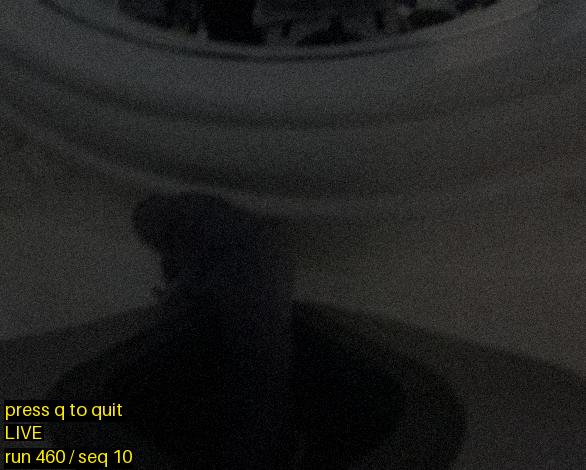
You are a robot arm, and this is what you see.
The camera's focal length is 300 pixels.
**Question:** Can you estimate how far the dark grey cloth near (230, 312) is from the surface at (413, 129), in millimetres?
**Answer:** I'd say 77 mm.

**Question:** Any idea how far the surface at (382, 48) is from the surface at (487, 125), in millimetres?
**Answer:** Close to 42 mm.

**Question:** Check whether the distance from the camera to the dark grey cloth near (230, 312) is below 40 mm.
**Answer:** no

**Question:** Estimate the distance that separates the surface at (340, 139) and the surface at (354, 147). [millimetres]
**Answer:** 5 mm

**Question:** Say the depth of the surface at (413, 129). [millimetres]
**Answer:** The depth is 77 mm.

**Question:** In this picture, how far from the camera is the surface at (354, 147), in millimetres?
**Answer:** Depth: 83 mm.

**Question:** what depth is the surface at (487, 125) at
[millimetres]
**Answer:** 73 mm.

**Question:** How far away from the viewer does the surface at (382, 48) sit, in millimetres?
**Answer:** The camera is 87 mm from the surface at (382, 48).

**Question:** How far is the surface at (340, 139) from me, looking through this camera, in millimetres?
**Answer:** Estimated at 82 mm.

